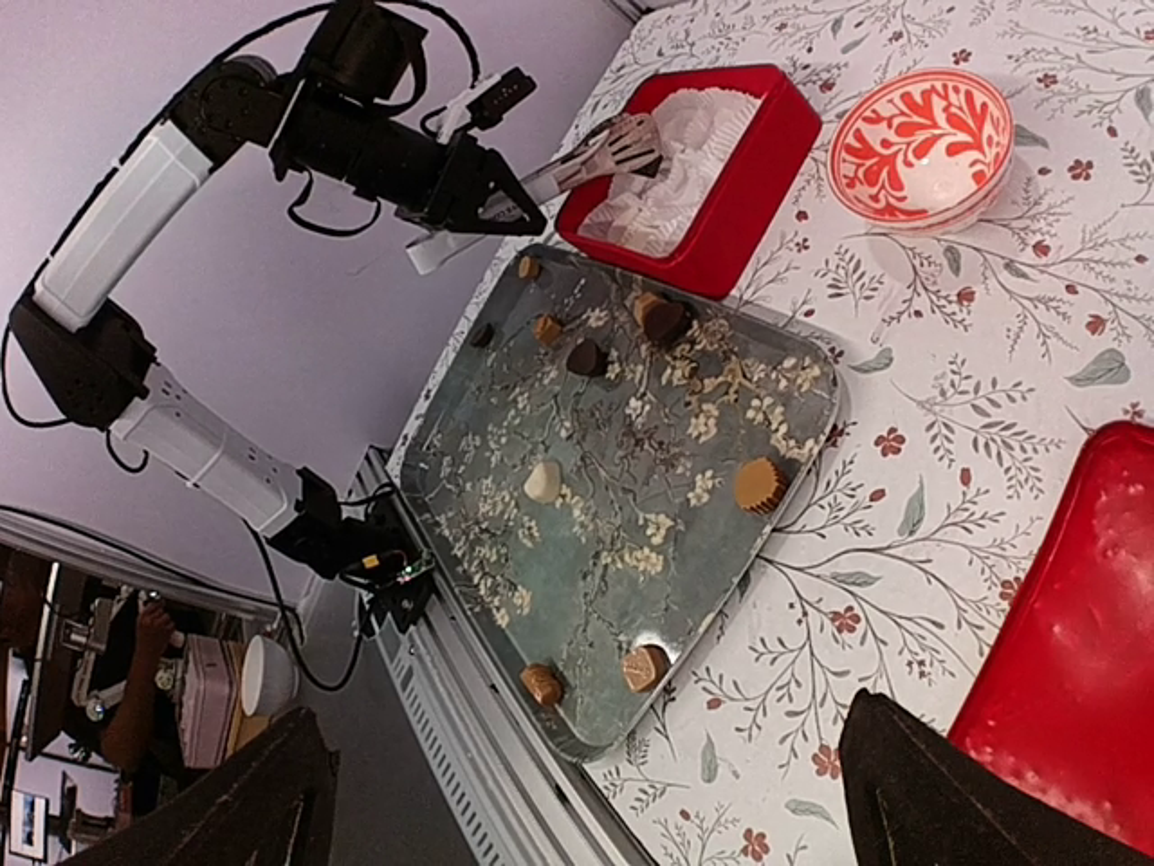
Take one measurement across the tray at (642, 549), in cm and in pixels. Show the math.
Real size ~ 30.8 cm
Opposite edges: (489, 647), (698, 299)
Apparent size = sqrt((698 - 489)**2 + (647 - 299)**2) = 406 px
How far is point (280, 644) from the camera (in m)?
0.813
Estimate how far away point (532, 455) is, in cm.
51.9
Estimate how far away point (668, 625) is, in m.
0.360
